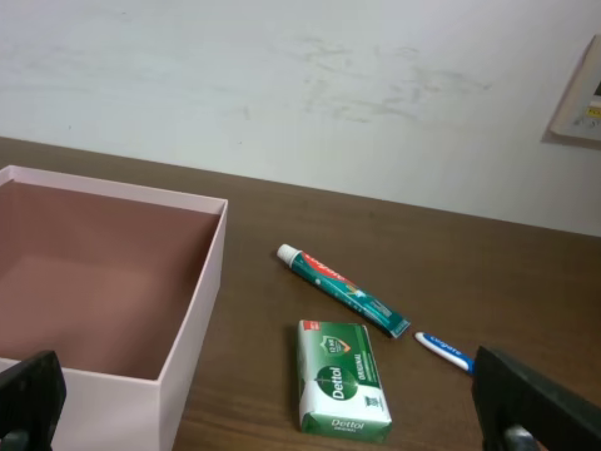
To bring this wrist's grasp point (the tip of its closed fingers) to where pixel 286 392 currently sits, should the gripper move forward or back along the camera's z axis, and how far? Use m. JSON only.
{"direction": "forward", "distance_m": 0.200}

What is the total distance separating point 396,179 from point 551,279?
234 millimetres

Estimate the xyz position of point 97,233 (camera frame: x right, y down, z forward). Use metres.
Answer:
(-0.185, 0.007, 0.352)

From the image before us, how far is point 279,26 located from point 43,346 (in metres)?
0.455

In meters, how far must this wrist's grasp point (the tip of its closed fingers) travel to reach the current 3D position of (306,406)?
0.189

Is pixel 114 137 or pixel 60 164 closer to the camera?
pixel 60 164

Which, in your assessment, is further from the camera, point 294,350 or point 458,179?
point 458,179

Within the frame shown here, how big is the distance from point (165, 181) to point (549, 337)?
1.597 ft

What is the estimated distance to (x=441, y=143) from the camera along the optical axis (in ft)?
1.965

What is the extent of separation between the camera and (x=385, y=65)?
548mm

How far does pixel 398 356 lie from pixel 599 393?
168 millimetres

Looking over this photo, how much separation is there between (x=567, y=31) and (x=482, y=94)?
11.0 centimetres

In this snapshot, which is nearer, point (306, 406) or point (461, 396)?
point (306, 406)

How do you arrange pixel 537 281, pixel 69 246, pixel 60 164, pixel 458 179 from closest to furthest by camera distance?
pixel 69 246
pixel 537 281
pixel 60 164
pixel 458 179

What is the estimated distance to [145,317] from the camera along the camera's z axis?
0.329 metres

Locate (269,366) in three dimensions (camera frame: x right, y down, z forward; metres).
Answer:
(-0.024, 0.109, 0.314)

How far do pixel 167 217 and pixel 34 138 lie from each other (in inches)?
16.59

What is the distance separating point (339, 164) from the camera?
61.7 centimetres

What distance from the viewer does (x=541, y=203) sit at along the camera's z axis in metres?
0.642

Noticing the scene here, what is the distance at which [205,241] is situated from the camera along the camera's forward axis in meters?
0.353

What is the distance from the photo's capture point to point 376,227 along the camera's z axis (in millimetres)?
557

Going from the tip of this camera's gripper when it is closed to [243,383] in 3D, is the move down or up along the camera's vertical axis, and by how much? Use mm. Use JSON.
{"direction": "down", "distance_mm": 81}

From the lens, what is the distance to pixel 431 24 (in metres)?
0.523

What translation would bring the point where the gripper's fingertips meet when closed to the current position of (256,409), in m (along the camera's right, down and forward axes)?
(-0.021, 0.092, 0.183)

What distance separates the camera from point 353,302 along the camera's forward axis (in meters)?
0.384

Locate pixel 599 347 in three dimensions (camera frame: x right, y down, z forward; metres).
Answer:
(0.285, 0.117, 0.420)

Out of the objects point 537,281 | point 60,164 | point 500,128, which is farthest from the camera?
point 500,128
